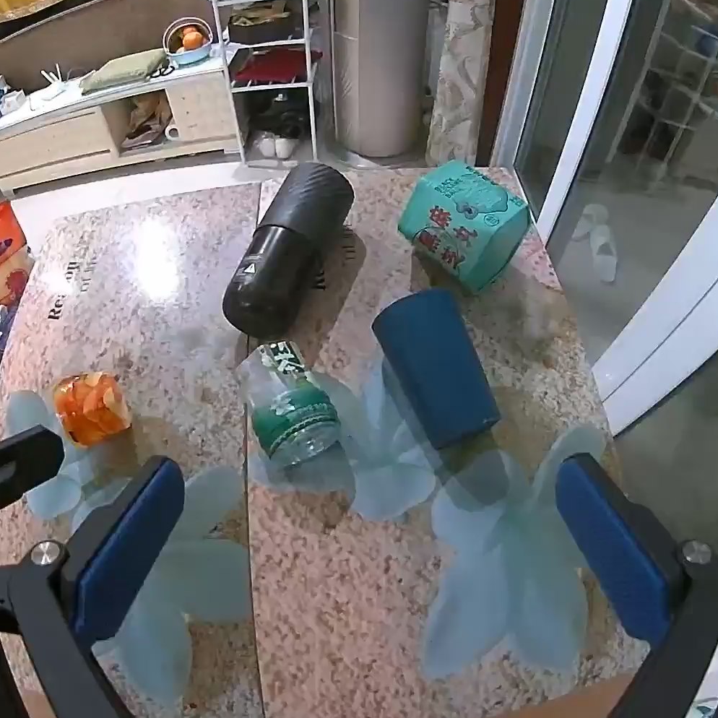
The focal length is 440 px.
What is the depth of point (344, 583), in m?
0.300
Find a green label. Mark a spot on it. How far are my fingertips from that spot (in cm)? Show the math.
Where the fingertips would meet: pixel (377, 452), depth: about 12.9 cm
Green label: pixel (306, 405), depth: about 31.3 cm
Ahead = object depth - fingertip depth = 31.3 - 12.9 = 18.4 cm
Right of the fingertips: about -4.9 cm
Down from the fingertips: about 1.8 cm
Straight-line distance = sqrt(ahead^2 + right^2 + down^2) = sqrt(18.4^2 + (-4.9)^2 + 1.8^2) = 19.1 cm
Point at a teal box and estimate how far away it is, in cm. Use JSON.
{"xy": [459, 219], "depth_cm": 37.6}
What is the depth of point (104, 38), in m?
1.438
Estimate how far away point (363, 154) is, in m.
1.699
